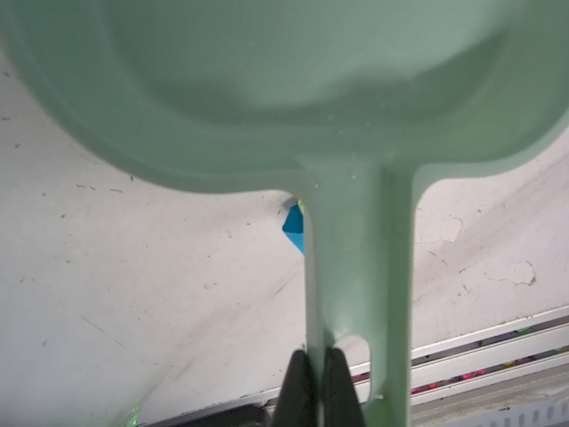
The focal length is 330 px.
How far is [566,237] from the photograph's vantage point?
16.1 centimetres

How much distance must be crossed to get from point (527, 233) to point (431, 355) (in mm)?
100

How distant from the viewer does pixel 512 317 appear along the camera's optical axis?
7.57 inches

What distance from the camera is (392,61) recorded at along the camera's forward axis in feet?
0.339

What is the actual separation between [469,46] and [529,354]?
0.210 meters

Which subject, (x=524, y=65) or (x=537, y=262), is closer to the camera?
(x=524, y=65)

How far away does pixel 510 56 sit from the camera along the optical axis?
0.097 m

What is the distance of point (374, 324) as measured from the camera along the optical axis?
0.308 feet

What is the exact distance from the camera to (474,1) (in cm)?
9.6

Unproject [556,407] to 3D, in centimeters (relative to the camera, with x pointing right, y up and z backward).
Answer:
(20.6, -13.6, -24.6)

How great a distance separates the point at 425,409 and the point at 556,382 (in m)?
0.095

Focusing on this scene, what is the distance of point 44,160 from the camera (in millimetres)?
140

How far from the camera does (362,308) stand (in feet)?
0.304

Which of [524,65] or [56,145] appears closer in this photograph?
[524,65]

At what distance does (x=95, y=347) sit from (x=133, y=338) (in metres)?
0.022

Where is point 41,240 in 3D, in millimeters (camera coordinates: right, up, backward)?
(-105, -10, -161)

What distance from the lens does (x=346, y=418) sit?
0.238 ft

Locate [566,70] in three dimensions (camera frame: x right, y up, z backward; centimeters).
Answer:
(7.8, 3.7, -8.2)

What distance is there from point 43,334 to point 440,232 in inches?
8.16

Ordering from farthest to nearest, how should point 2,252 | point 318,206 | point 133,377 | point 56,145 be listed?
point 133,377
point 2,252
point 56,145
point 318,206

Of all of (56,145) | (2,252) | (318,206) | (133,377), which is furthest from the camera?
(133,377)

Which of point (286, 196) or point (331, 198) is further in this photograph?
point (286, 196)

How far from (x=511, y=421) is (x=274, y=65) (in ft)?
0.988
